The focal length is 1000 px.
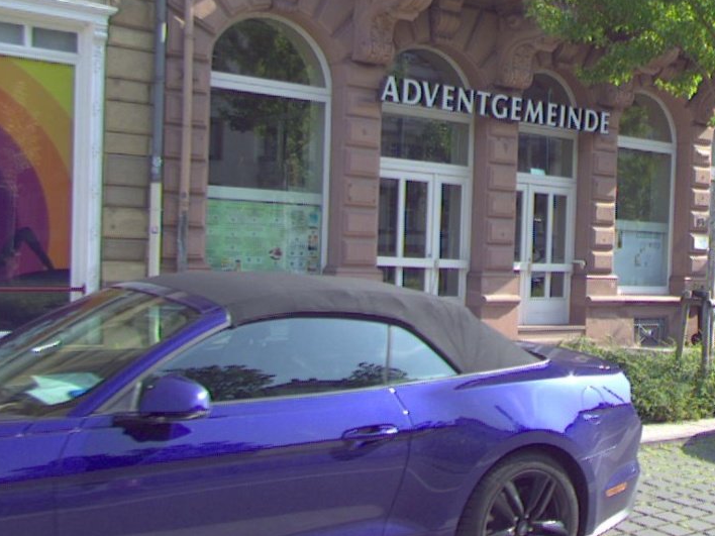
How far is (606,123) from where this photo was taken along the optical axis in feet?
49.9

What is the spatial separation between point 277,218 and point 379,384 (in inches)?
344

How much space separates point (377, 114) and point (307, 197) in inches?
101

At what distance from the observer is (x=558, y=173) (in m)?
15.2

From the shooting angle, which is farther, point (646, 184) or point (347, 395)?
point (646, 184)

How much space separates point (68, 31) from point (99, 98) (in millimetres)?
828

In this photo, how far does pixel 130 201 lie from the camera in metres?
11.4

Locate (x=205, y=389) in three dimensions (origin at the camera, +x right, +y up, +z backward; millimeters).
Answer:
(-511, -404, -3566)

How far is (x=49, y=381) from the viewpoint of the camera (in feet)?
12.4

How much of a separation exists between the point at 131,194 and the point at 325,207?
8.65 feet

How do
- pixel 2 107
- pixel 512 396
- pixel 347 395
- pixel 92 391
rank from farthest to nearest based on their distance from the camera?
1. pixel 2 107
2. pixel 512 396
3. pixel 347 395
4. pixel 92 391

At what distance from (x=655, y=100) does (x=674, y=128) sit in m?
0.56

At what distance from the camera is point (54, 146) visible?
11.3 meters

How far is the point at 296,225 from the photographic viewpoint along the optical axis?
12904 millimetres

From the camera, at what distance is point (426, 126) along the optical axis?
1601cm

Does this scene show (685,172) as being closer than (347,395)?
No

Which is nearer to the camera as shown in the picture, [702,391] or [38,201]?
[702,391]

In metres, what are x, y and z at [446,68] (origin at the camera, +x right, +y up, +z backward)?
(1.31, 2.77, -14.39)

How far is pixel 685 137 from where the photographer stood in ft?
53.9

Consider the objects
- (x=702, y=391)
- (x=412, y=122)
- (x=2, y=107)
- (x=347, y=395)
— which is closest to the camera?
(x=347, y=395)

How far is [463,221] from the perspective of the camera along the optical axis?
561 inches

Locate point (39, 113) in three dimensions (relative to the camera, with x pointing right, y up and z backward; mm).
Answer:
(-3298, 1569, -11212)

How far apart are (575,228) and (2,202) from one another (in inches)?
325
